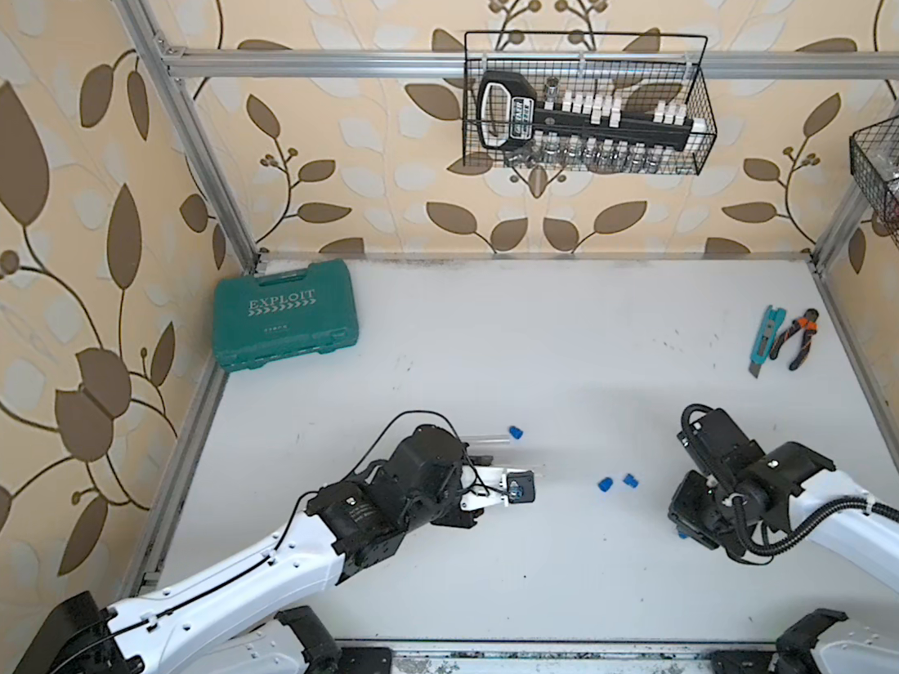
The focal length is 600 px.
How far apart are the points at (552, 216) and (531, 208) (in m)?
0.05
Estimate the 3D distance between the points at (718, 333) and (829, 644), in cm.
57.7
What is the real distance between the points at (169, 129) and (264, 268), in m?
0.32
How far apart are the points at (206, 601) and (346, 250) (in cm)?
87.2
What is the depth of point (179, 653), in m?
0.44
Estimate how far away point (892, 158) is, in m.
0.87
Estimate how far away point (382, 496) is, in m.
0.62
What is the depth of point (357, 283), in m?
1.22
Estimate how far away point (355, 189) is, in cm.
114.8
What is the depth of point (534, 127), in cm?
87.2
